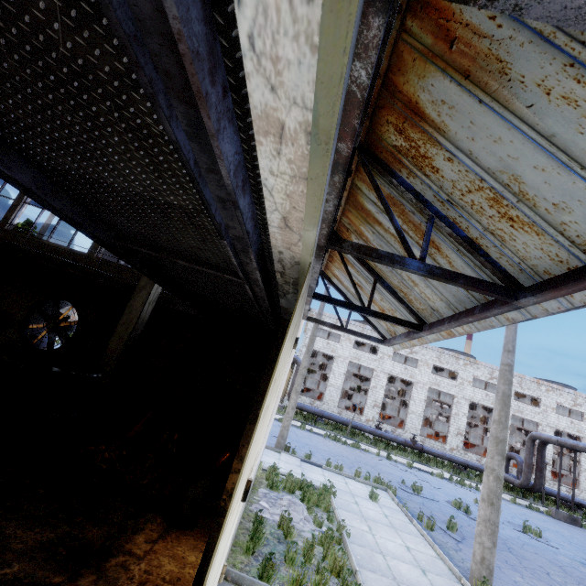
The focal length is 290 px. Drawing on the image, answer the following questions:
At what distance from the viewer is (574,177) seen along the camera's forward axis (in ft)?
4.45

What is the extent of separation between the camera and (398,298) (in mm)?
3461

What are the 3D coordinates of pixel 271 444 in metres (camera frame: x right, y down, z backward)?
(-1.07, 7.55, -14.59)

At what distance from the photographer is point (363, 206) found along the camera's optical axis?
9.42 ft

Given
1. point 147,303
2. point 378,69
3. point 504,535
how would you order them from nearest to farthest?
point 378,69, point 147,303, point 504,535

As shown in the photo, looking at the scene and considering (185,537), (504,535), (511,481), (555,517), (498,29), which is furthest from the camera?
(511,481)

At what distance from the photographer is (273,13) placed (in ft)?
2.42

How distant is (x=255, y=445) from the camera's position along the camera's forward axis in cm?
244

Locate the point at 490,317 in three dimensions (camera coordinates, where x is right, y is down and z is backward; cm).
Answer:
(158, 19, -234)

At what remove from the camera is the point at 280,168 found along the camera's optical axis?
1296 millimetres

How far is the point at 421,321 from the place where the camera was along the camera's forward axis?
3.39m

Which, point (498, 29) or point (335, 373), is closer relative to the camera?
point (498, 29)

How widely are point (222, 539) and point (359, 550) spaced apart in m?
7.46

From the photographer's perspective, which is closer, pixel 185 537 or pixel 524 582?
pixel 185 537

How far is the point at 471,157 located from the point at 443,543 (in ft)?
40.8

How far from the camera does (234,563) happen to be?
536 centimetres

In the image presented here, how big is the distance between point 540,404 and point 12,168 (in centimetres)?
4330

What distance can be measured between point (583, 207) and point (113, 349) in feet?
29.8

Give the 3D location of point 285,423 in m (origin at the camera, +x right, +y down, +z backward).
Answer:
(-0.38, 6.31, -14.18)

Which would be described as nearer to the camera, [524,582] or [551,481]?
[524,582]

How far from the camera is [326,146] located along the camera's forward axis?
1.08 m

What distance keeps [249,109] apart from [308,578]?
7655 millimetres

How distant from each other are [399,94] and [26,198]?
16.4 m
